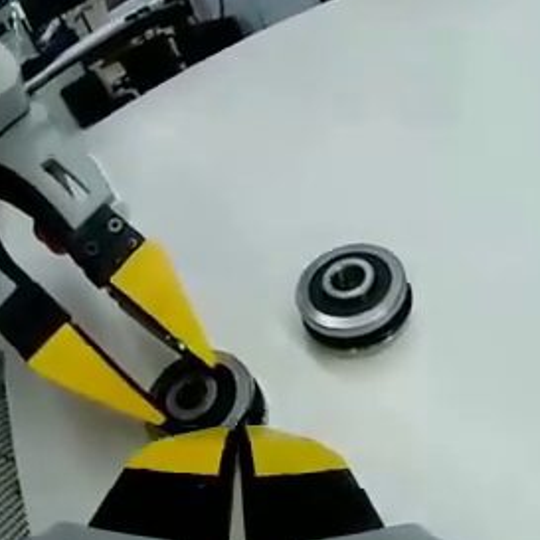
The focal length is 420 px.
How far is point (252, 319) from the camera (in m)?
0.18
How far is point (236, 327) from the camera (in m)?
0.18
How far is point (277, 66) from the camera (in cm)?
45.3
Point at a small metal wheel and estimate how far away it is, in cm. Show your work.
Location: (353, 293)
Endpoints: (301, 318), (407, 278)
Size in pixels = √((407 - 301)² + (318 - 278)²) = 113 px
Real size ≈ 4.1 cm
Distance = focal length × real size / size in pixels = 420 × 4.1 / 113 = 15.2 cm
